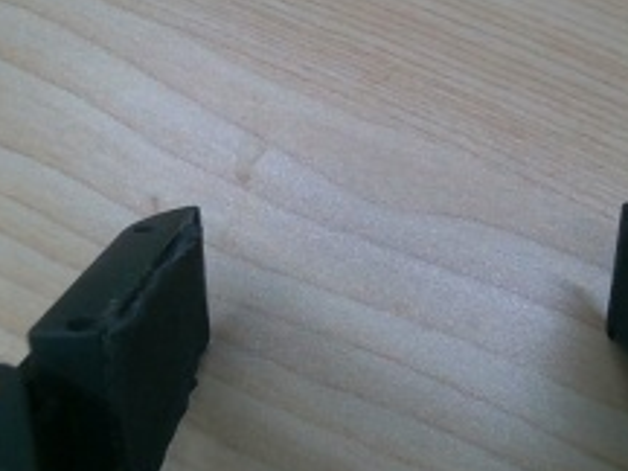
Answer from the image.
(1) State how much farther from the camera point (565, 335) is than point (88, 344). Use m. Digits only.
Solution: 0.045
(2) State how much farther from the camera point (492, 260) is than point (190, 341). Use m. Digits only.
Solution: 0.027
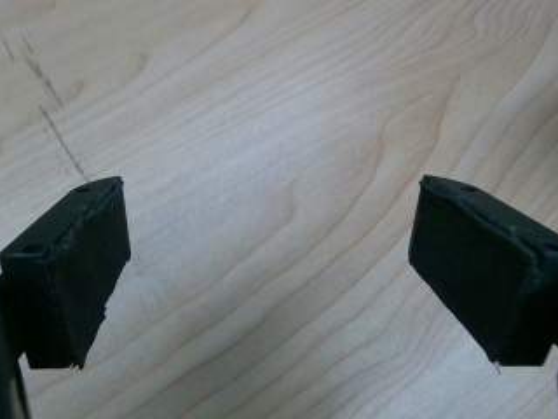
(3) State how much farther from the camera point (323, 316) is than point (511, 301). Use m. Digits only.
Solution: 0.059
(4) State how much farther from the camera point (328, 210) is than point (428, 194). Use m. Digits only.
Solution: 0.053
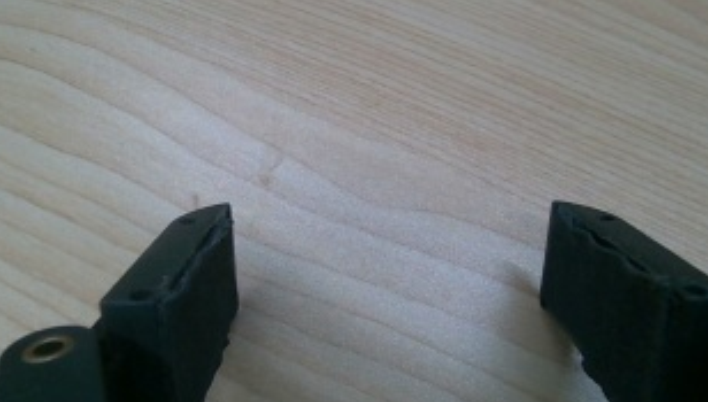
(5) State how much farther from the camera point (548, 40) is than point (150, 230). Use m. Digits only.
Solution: 0.034
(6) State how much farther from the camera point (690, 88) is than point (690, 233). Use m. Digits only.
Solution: 0.022
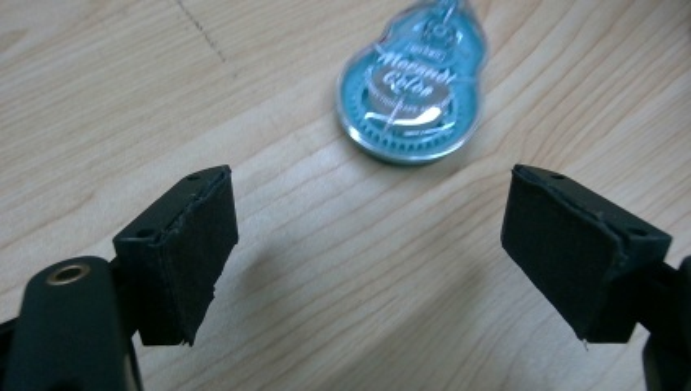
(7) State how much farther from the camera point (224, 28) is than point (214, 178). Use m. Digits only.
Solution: 0.062
